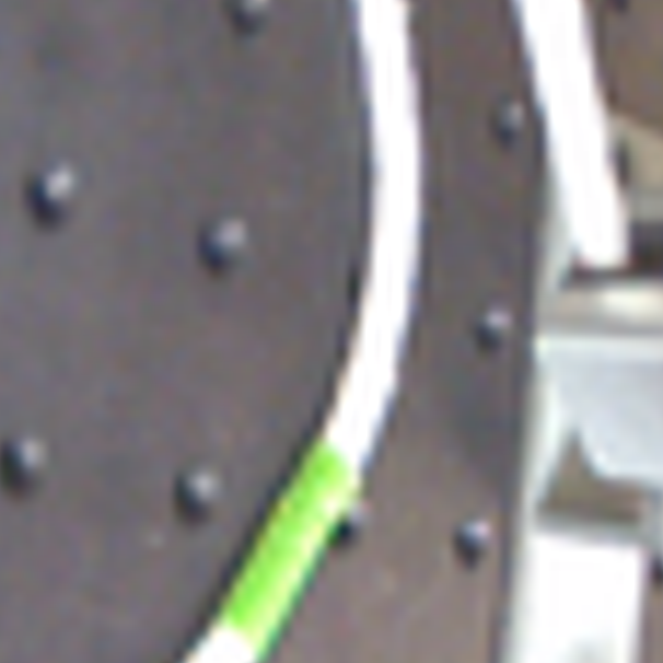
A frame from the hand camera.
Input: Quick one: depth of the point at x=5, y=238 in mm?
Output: approximately 141mm
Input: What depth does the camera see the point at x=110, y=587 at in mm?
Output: approximately 149mm
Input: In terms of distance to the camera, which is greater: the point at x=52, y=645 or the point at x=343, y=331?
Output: the point at x=343, y=331
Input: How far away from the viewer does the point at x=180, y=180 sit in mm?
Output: approximately 155mm
